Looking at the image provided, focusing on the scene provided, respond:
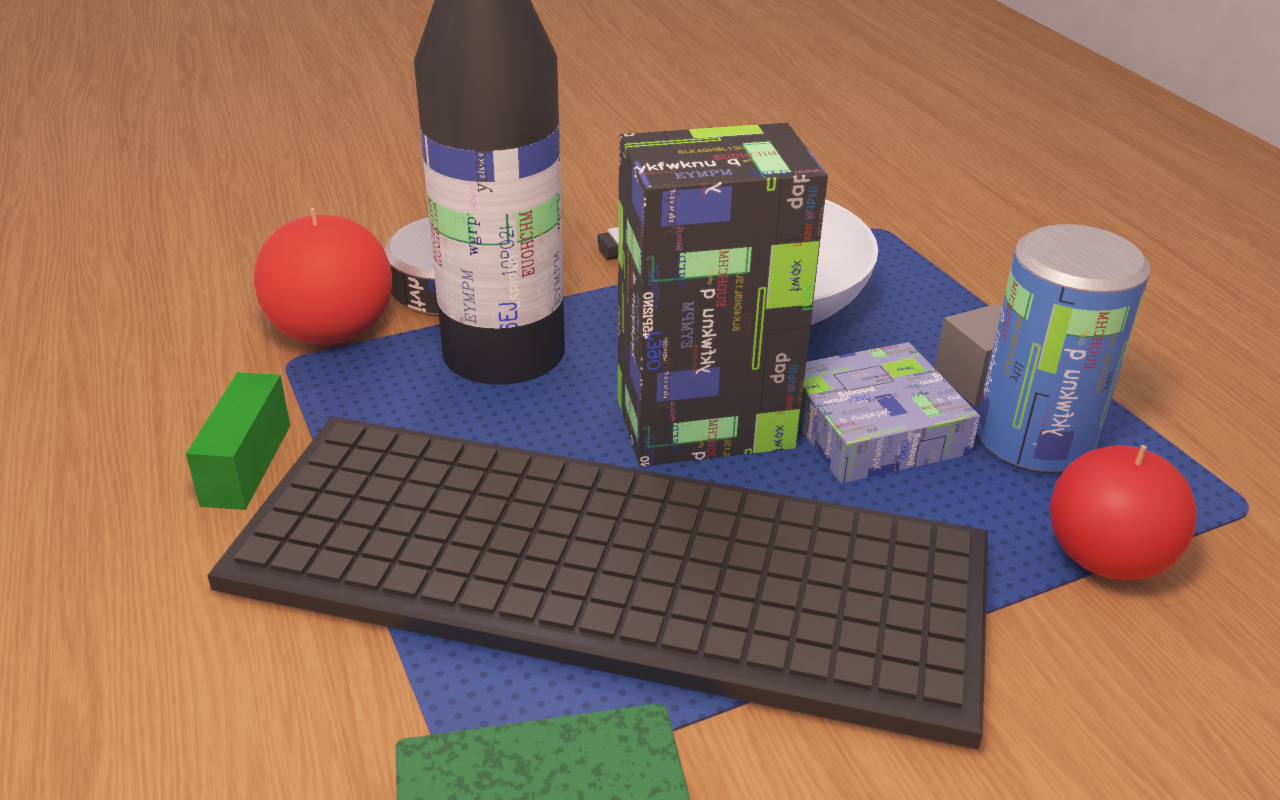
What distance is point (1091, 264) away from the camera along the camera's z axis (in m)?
0.596

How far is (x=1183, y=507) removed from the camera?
55.5 cm

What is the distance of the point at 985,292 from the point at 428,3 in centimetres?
75.9

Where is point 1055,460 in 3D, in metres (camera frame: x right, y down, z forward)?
(0.224, 0.033, 0.645)

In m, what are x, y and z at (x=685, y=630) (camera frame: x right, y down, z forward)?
(0.020, 0.103, 0.534)

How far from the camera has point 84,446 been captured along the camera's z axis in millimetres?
664

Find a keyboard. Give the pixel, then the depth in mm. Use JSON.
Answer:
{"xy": [631, 575], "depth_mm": 562}

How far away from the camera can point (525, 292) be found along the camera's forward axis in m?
0.683

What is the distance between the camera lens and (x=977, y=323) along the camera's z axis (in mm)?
705

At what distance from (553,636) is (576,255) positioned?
377mm

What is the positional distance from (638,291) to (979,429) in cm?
21.7

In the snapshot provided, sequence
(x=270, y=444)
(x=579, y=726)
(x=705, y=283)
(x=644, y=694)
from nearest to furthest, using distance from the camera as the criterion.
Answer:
(x=579, y=726) < (x=644, y=694) < (x=705, y=283) < (x=270, y=444)

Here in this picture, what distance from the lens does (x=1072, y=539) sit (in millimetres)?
571

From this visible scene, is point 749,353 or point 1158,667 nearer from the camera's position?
point 1158,667

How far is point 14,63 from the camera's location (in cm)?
113.4

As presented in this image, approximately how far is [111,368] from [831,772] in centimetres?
49.3

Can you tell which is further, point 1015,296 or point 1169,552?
point 1015,296

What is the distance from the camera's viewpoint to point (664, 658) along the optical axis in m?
0.524
